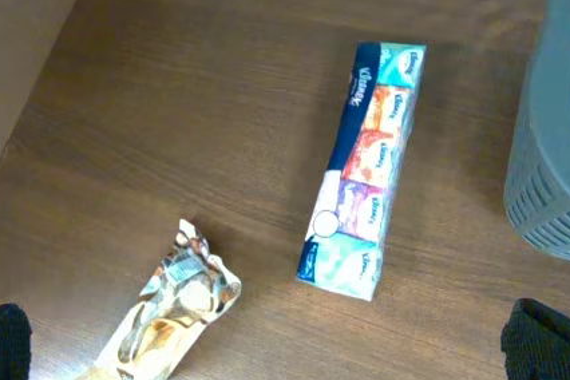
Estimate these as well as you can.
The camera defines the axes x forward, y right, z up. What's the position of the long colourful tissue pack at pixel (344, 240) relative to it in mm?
[414, 54, -62]
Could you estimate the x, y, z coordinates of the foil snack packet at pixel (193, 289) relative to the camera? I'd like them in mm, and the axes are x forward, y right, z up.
[441, -96, -116]
